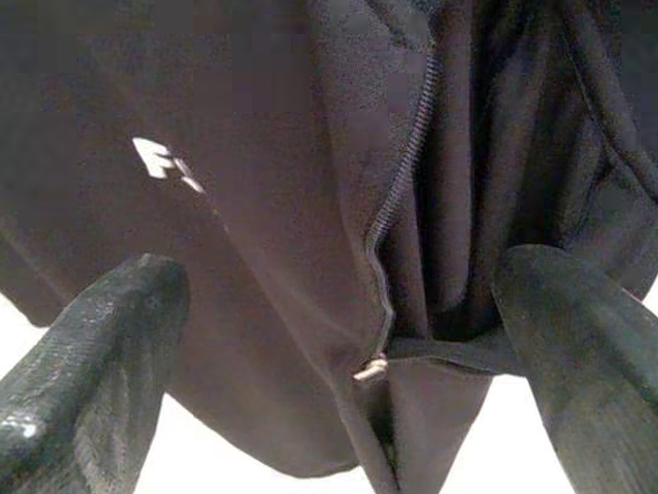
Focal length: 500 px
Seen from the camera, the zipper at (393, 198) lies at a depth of 11.0 cm.
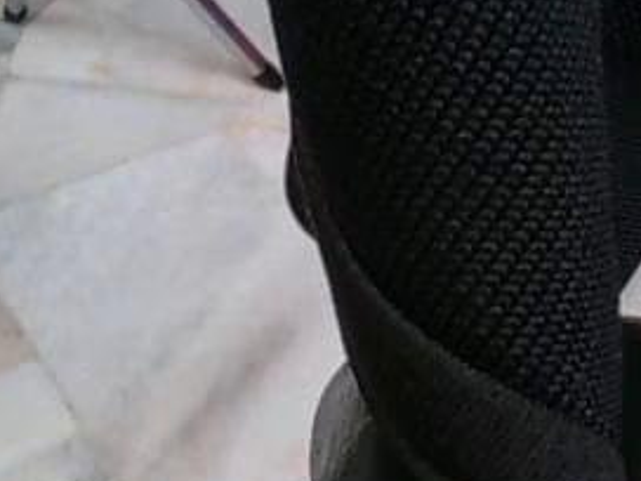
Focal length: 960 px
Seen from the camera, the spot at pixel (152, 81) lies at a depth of 117.0 cm.
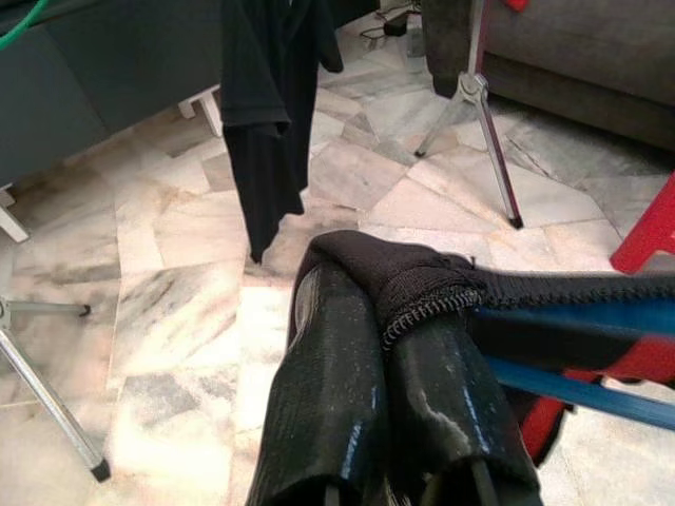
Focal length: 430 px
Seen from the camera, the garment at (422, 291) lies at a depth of 6.9 cm.
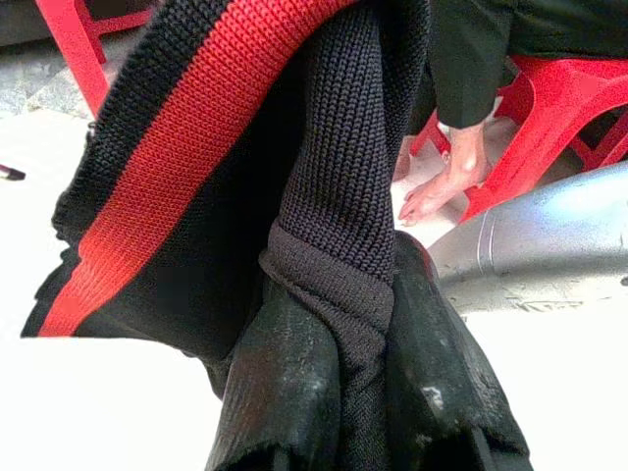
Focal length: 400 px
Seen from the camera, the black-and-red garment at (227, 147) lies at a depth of 6.5 cm.
